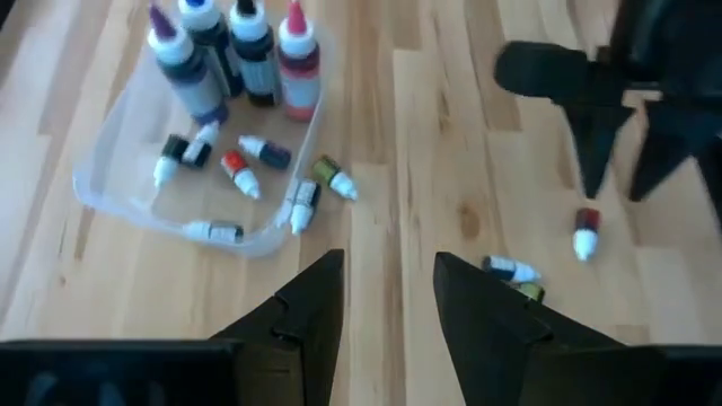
The segment joining pixel (40,130) and the tub @ (113,193) has a length of 10.9 cm.
From the lens, pixel (364,41) is about 43.3 cm away.
The tub @ (113,193) appears at a camera distance of 34.2 cm.
Between pixel (142,195) and pixel (531,135), the one that lies farther from the camera is pixel (531,135).
